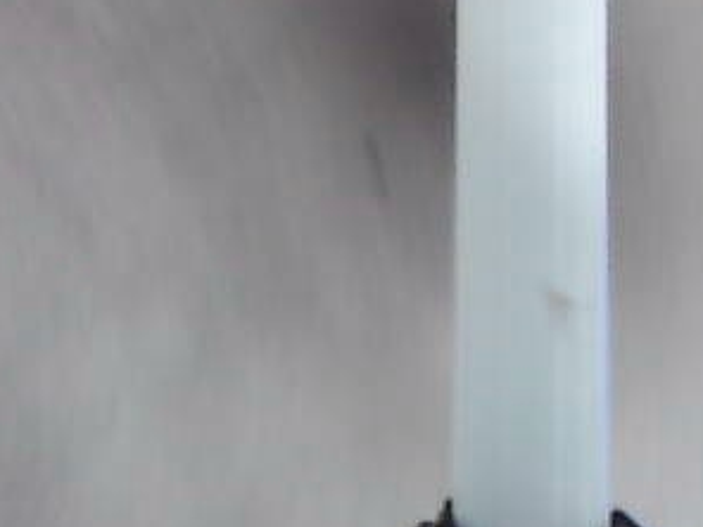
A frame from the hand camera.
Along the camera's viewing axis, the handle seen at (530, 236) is 11.6 cm out.
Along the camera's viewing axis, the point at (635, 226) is 29.7 cm out.
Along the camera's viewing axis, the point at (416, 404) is 30.6 cm out.
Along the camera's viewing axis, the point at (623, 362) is 29.2 cm out.
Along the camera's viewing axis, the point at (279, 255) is 32.3 cm out.
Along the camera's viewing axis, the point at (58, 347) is 33.6 cm out.
